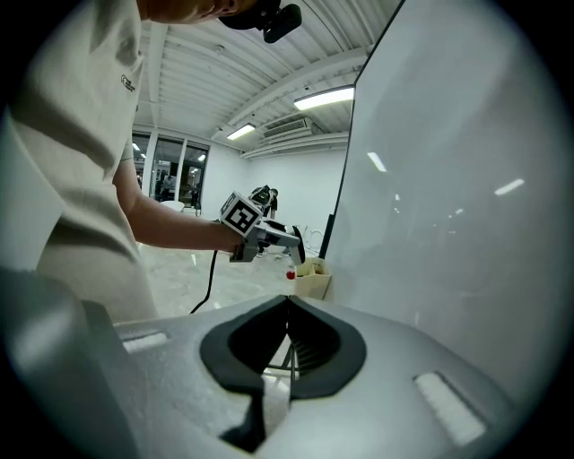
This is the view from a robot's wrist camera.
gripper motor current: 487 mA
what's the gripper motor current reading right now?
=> the gripper motor current is 487 mA.
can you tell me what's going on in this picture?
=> a person in a light t-shirt holds out a gripper device with a black and white marker on it, seen from a gripper's camera in a white room.
hey which is further back, the spot at [195, 211] or the spot at [178, 307]
=> The spot at [195, 211].
Is the point at [312, 281] less than 0.6 ft from the camera?
=> nope
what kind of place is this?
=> it looks like a bright indoor room with white walls and long ceiling lights.
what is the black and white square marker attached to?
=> the device at the person's hand
Estimate how far from the lens the spot at [280, 102] is. In feet, please. A rough figure will do.
=> Looks like 6 ft.
Distance from the spot at [281, 247] to the point at [312, 281]? In feet, please. A rough figure will do.
=> It comes to 9 ft.
